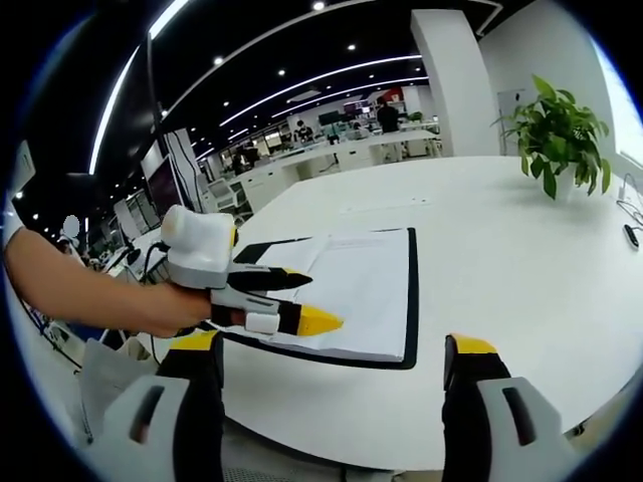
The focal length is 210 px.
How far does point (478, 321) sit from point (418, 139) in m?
2.356

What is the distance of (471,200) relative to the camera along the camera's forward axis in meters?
0.475

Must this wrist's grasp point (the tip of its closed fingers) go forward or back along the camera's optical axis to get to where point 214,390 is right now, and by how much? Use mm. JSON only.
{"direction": "back", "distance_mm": 39}

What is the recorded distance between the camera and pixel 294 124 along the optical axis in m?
5.383

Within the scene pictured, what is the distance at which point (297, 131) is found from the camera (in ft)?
17.316

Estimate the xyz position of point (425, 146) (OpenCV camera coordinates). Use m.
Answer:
(2.173, -2.272, 4.081)

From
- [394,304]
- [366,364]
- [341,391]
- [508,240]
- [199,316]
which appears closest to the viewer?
[199,316]

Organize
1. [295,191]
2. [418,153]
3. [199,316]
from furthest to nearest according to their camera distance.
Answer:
[418,153], [295,191], [199,316]

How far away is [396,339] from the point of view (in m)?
0.226

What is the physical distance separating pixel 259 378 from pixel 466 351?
0.251 m

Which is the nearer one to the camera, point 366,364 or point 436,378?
point 436,378

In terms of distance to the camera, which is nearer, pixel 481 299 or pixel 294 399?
pixel 294 399

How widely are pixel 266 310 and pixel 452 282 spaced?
264mm

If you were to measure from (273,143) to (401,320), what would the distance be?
6.371 metres

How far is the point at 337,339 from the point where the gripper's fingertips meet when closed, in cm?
13.7

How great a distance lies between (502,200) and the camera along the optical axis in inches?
16.94

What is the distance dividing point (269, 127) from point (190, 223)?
6462mm

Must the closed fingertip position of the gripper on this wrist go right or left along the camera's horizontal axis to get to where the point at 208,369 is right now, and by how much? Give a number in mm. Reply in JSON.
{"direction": "left", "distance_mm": 73}

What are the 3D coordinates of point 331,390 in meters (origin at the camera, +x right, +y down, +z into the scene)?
(0.002, 0.165, 0.203)

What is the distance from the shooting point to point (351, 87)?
199.32 inches

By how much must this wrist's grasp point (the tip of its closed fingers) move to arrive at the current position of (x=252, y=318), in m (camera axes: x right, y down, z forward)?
(-0.074, 0.005, 0.053)

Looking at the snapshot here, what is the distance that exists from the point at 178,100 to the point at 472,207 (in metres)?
4.300

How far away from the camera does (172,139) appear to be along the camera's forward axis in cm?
331.8

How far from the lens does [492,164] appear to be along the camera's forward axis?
27.62 inches

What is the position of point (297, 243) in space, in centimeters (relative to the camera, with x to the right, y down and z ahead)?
(-8.0, -0.7, 53.3)

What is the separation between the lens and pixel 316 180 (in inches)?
45.17

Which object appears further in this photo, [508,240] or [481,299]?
[508,240]
